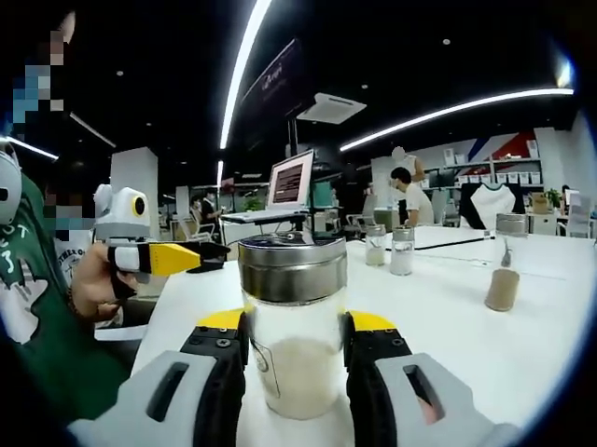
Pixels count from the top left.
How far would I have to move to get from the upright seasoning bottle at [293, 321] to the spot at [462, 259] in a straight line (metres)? That's roughly 0.475m.
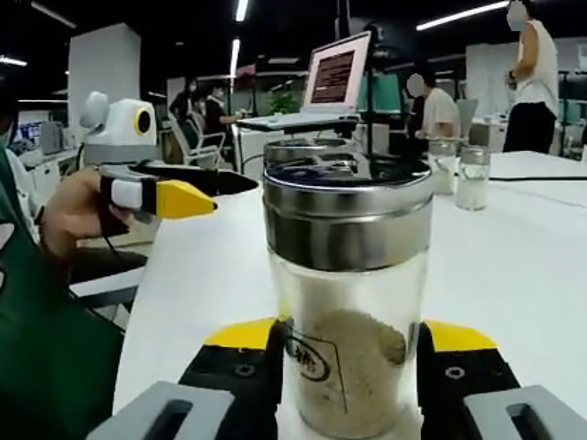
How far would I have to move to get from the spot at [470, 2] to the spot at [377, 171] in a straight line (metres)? That's roughly 4.714m.
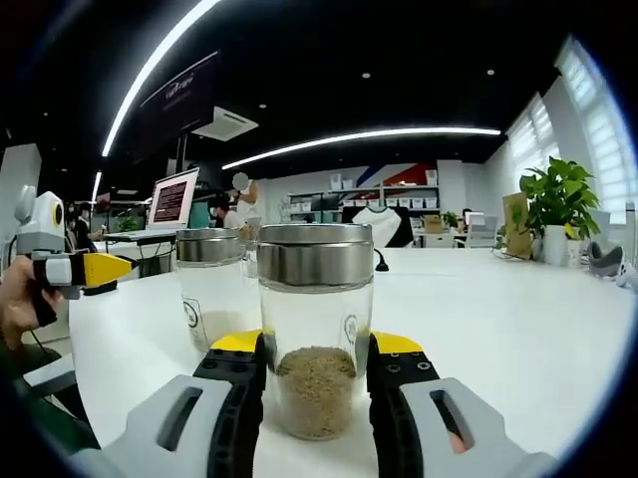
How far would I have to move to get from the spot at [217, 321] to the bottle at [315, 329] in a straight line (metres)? That's roughly 0.091m.
